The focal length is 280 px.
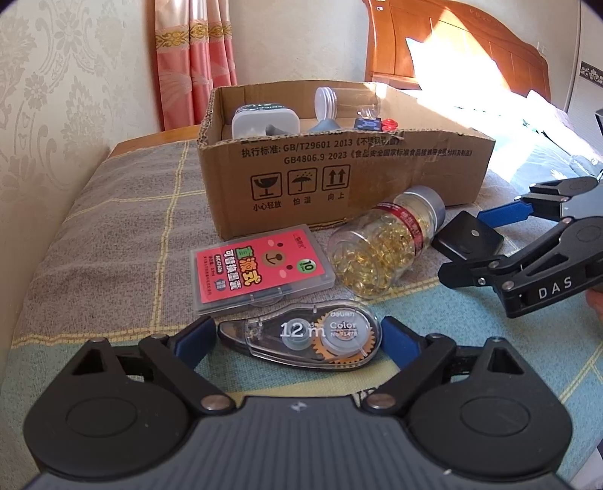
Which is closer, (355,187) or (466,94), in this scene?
(355,187)

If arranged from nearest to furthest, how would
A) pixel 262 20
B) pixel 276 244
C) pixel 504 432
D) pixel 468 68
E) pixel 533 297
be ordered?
pixel 504 432, pixel 533 297, pixel 276 244, pixel 262 20, pixel 468 68

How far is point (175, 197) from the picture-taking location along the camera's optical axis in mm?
248

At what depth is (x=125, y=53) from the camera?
39.5 centimetres

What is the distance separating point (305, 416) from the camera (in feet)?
0.18

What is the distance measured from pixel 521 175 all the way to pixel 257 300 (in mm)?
799

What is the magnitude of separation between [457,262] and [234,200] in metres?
0.15

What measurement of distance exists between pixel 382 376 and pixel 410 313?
0.05 m

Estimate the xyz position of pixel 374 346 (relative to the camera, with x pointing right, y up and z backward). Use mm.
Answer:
(39, -48, -138)

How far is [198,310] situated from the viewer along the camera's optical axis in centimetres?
15.3

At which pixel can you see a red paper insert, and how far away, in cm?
(260, 267), 17.6 cm

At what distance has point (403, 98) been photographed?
32.1 cm

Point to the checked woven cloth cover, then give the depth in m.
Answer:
(112, 241), 0.198 m

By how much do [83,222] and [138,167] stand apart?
0.344 ft

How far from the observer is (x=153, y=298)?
0.17m

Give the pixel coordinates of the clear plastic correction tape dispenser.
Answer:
[301, 335]

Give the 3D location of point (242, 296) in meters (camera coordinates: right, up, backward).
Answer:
(-0.032, -0.025, -0.160)

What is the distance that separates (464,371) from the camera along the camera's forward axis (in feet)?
0.27

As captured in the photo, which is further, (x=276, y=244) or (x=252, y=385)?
(x=276, y=244)

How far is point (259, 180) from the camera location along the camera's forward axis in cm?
17.5
